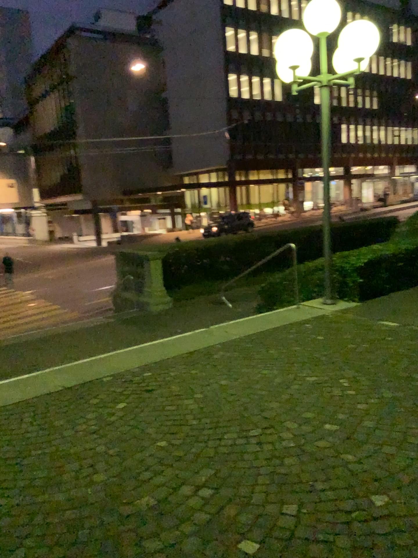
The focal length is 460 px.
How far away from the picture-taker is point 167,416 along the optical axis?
3.60 m

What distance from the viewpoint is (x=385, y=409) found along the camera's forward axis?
346 cm

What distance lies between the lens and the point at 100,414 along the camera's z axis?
3738 mm

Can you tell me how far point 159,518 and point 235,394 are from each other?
1.63 m

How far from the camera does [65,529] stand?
2365mm

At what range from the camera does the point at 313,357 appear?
4727 millimetres

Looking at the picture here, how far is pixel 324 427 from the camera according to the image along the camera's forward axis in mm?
3254

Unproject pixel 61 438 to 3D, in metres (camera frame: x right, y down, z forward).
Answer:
(-1.07, 1.20, 3.38)

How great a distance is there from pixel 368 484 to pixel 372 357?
2.15 meters

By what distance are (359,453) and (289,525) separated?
2.65 ft

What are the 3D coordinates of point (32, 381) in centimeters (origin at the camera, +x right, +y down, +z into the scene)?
(-173, 107, 459)

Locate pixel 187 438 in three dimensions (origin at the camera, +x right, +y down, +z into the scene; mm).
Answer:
(-145, 1148, 3230)

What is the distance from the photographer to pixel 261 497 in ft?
8.32

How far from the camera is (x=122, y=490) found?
2.67 metres

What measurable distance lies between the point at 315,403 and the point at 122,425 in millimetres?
1509

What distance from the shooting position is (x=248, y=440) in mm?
3146
